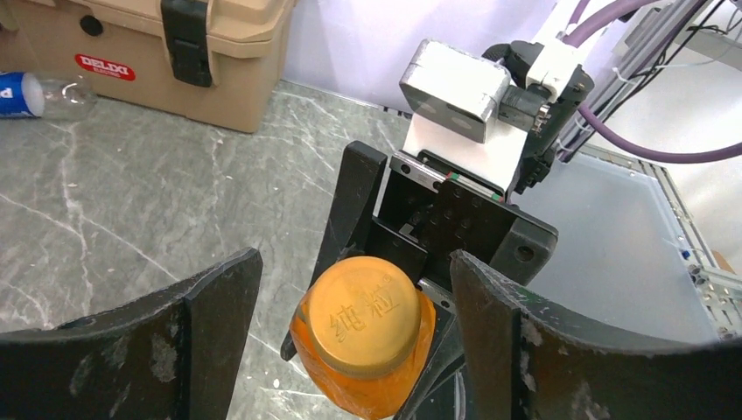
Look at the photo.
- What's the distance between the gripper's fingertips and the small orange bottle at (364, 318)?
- 3.1 centimetres
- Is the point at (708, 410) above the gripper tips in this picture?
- no
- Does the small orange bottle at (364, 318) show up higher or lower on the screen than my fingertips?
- lower
